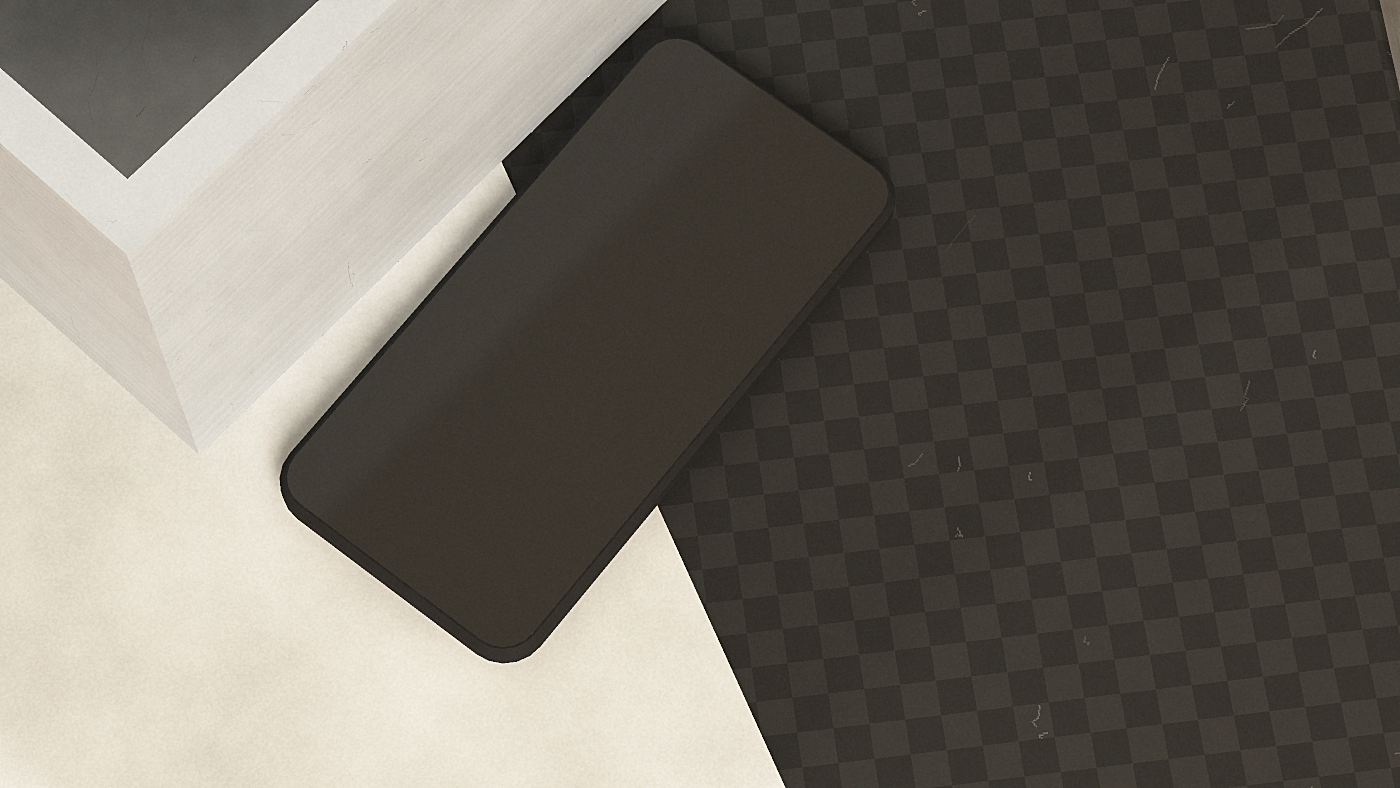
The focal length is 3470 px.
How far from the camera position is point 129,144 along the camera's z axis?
86.6cm

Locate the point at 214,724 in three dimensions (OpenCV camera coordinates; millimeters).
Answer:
(-114, 78, 815)

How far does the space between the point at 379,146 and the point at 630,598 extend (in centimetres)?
12.3

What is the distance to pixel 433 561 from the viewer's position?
0.821m

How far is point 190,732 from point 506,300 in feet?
0.424

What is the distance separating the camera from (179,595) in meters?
0.826

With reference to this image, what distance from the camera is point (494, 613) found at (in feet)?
2.678

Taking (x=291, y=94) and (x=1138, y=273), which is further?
(x=1138, y=273)

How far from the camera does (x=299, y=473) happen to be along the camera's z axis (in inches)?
32.63

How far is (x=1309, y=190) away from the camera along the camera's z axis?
0.868 meters

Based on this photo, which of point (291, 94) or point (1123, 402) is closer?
point (291, 94)

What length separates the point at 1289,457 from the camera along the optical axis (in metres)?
0.842

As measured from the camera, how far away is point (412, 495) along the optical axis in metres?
0.827

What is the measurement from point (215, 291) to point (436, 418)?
3.04 inches

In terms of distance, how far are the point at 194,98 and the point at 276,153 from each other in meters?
0.124

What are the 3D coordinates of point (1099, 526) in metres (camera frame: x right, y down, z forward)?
(0.096, 0.032, 0.835)

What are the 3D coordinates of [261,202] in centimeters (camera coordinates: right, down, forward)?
(-9.7, -4.2, 76.6)

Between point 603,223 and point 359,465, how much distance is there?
0.086 meters

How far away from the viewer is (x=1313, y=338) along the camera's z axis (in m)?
0.853

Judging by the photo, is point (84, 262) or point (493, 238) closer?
point (84, 262)

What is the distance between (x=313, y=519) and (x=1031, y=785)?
18.1cm
